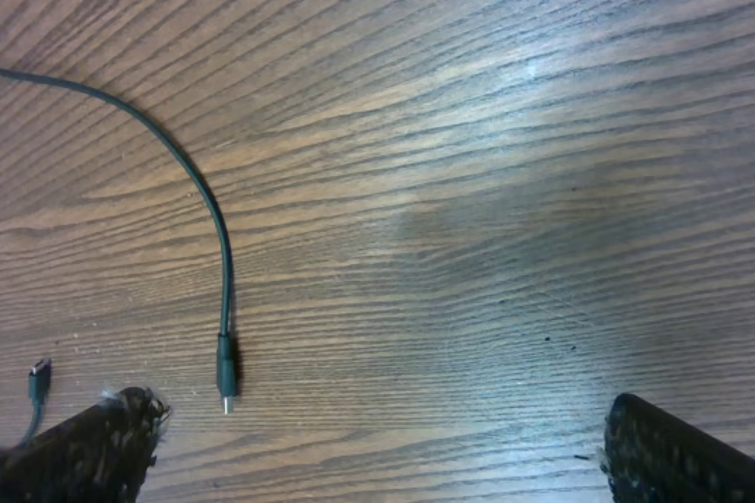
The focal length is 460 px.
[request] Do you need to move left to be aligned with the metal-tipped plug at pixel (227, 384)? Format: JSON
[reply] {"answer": true}
